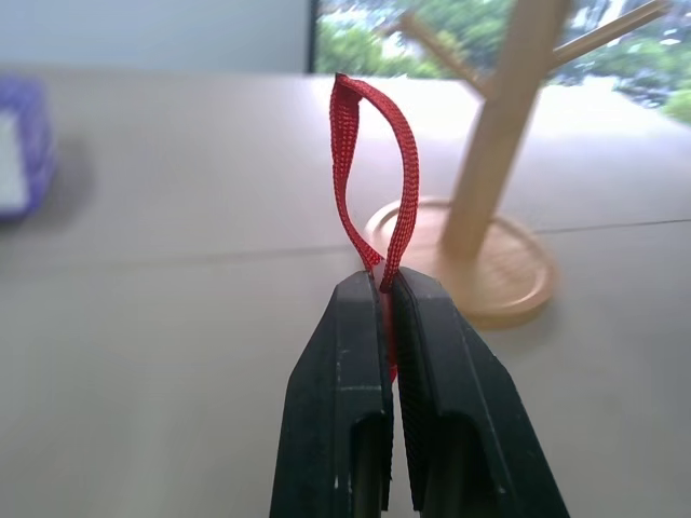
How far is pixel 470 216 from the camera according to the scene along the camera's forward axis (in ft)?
0.870

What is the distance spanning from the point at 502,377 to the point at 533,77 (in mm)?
196

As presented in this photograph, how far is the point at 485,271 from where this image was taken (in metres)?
0.278

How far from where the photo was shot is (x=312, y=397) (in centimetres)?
6.2

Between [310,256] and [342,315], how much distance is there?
220 millimetres

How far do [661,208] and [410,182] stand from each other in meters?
0.418

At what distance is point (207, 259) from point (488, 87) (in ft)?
0.647

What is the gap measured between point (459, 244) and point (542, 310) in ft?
0.214

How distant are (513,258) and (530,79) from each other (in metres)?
0.122

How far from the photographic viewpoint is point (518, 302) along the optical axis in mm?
256

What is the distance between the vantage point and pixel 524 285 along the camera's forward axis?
270 mm

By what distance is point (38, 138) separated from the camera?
0.878 ft

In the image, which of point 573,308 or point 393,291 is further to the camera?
point 573,308

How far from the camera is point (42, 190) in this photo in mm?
261

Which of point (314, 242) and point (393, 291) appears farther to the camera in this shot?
point (314, 242)

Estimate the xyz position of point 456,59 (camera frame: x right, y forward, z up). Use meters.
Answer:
(0.054, 0.215, 0.099)

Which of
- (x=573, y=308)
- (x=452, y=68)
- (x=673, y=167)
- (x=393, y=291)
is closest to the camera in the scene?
(x=393, y=291)

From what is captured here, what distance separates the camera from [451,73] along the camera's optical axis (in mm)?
218

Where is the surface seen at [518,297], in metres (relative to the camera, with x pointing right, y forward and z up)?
(0.103, 0.259, -0.025)

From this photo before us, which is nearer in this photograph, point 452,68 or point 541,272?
point 452,68

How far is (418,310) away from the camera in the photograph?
0.076m

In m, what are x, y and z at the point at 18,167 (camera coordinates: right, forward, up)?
(-0.180, 0.230, 0.048)

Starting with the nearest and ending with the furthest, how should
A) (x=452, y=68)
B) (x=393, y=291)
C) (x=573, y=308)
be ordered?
(x=393, y=291), (x=452, y=68), (x=573, y=308)
